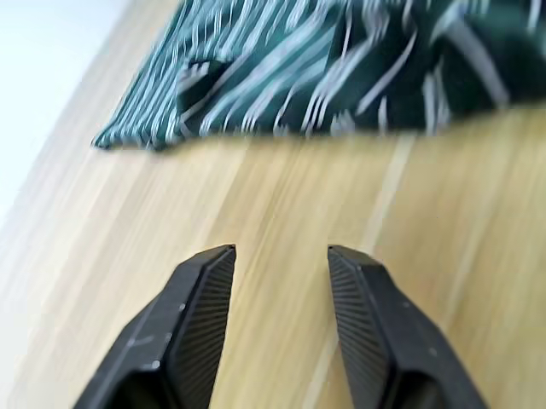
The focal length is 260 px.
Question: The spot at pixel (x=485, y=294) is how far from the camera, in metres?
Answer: Around 0.088 m.

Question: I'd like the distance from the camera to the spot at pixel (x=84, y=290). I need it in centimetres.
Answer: 23.6 cm.

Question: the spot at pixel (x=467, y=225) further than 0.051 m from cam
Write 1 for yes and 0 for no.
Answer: 1

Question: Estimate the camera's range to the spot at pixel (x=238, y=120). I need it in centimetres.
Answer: Depth: 17.8 cm.

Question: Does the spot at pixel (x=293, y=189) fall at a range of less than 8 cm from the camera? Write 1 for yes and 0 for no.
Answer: 0

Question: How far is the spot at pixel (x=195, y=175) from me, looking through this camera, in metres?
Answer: I'd estimate 0.201 m.

